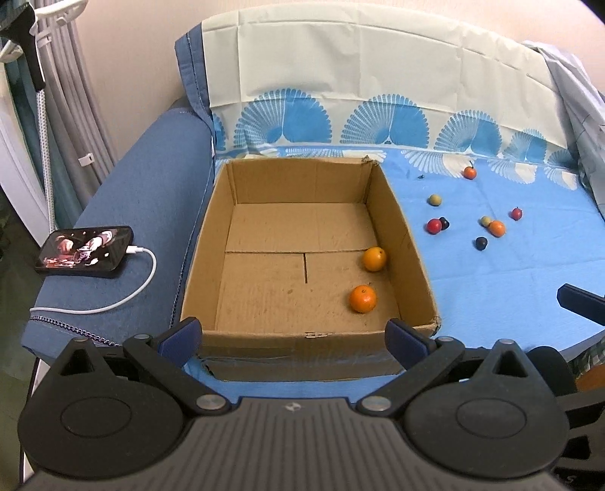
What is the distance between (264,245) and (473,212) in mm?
489

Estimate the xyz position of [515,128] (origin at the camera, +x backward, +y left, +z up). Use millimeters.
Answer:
(-670, -748, 426)

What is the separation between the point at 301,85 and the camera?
2.052ft

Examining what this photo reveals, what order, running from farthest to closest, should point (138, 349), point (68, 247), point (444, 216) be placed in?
point (444, 216) → point (68, 247) → point (138, 349)

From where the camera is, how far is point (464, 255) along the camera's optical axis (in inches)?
19.20

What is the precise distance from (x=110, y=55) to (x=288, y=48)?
0.631 m

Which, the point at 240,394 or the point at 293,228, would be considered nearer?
the point at 240,394

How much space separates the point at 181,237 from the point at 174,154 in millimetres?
196

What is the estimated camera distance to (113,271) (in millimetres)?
279

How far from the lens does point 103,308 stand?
0.252 metres

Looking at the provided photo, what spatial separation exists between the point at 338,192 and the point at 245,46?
1.458 ft

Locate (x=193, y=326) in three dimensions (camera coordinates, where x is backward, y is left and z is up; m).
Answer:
(-0.124, 0.049, -0.035)

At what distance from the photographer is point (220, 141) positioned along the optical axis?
0.684m

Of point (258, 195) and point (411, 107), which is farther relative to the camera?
point (411, 107)

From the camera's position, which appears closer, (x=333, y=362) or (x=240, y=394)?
(x=333, y=362)

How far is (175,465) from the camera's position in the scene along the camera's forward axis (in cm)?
3.8

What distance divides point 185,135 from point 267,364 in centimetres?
52.1

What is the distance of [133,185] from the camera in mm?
411

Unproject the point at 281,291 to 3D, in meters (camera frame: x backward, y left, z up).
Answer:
(-0.420, 0.022, -0.057)

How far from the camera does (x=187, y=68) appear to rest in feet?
1.863

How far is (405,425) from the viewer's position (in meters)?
0.051

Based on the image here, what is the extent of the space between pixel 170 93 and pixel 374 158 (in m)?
0.695

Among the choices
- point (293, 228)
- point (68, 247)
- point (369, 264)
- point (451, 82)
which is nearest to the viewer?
point (68, 247)
